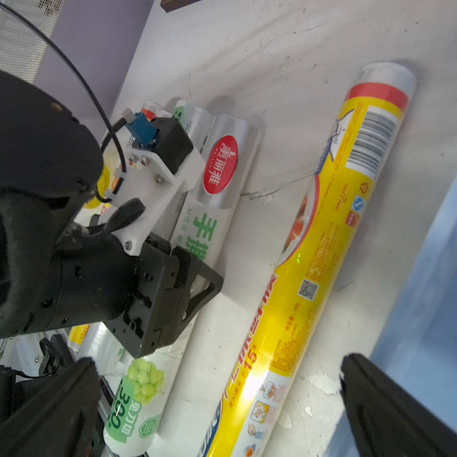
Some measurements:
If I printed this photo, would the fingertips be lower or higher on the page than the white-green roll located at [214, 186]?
In the photo, the fingertips appear lower than the white-green roll located at [214, 186].

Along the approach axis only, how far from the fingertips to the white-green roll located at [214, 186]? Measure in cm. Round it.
About 17 cm, forward only.

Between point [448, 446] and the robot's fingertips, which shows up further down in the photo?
In the photo, point [448, 446] appears further down.

